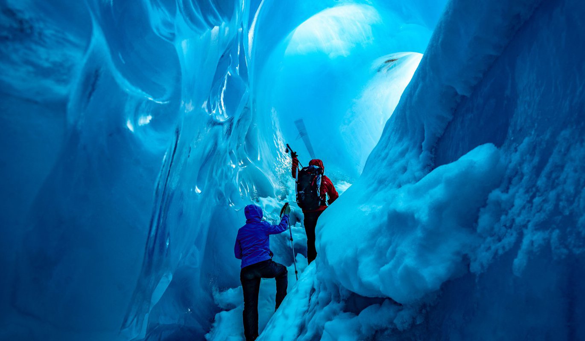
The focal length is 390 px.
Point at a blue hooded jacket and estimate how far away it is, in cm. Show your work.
Position in the image: (256, 236)
Opposite edges: (242, 267), (261, 208)
Span in the image = √((261 − 242)² + (267 − 208)²) = 62 px
True span ≈ 77.2 cm
Distance = focal length × true span / span in the image = 390 × 77.2 / 62 = 485.6 cm
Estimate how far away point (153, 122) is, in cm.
385.8
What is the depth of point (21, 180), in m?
2.919
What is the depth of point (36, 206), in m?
3.022
